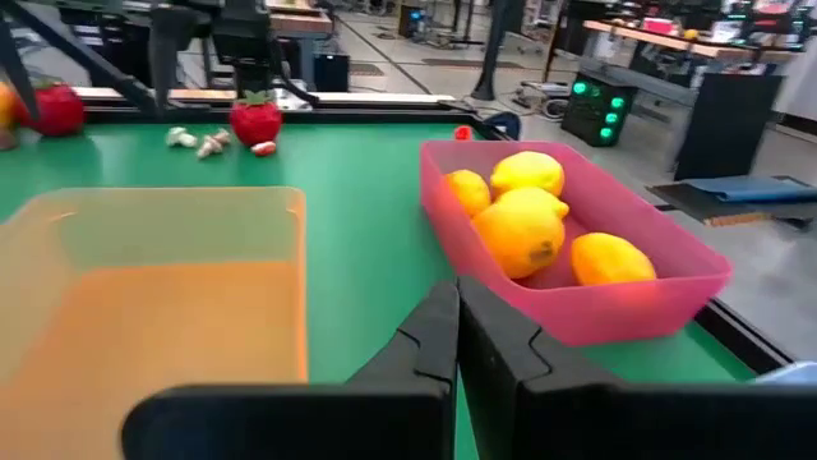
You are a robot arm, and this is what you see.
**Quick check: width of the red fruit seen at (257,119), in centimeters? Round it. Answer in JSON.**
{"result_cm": 6}

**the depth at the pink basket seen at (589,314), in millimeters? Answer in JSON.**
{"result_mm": 289}

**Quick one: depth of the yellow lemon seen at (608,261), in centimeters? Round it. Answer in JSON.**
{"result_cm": 32}

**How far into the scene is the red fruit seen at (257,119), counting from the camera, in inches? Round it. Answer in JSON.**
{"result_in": 21}

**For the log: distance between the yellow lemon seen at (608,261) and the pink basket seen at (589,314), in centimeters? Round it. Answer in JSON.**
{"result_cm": 6}

